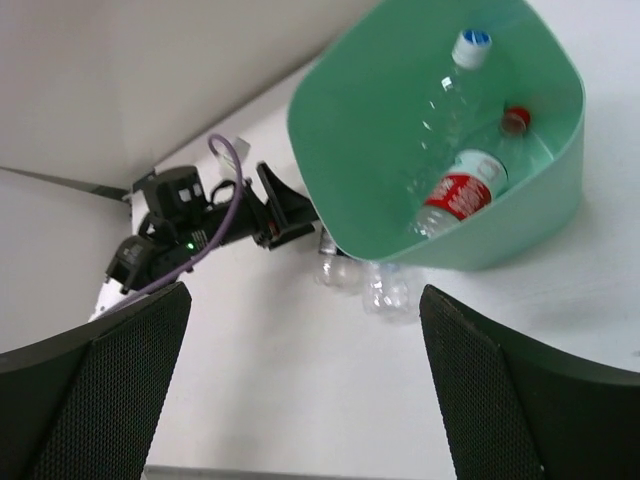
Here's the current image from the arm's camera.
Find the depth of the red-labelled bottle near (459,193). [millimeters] It's about 402 mm away.
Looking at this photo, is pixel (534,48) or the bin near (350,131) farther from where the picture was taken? My answer is the bin near (350,131).
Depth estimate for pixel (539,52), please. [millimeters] The camera is 307 mm from pixel (539,52).
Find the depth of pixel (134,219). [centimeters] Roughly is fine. Somewhere near 103 cm.
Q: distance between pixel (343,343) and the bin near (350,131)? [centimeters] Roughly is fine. That's roughly 33 cm.
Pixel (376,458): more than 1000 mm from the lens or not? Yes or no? no
